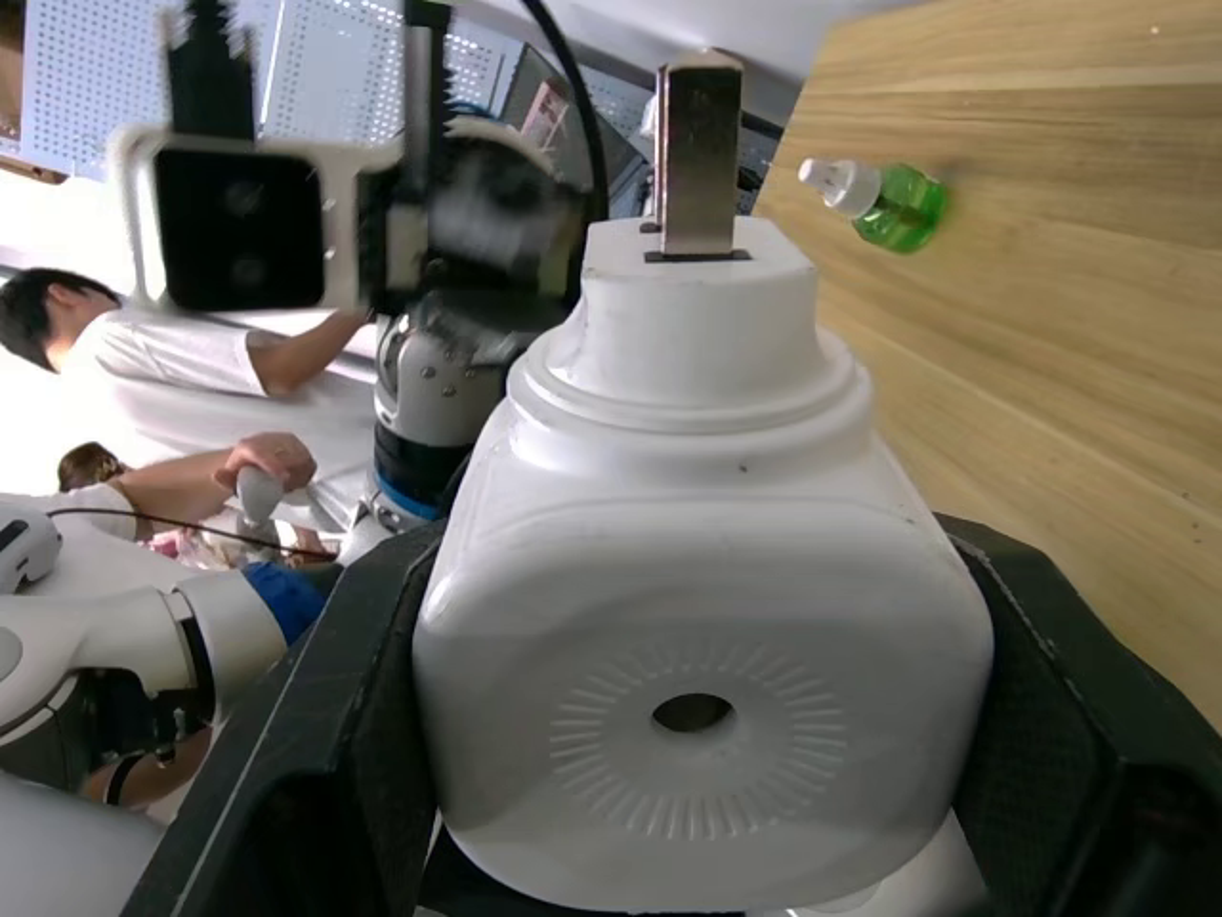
gripper opening for the white cap at pixel [850, 186] (cm): 3
true length of the white cap at pixel [850, 186] (cm): 5
distance camera to the green bottle at pixel [892, 205] (cm): 42
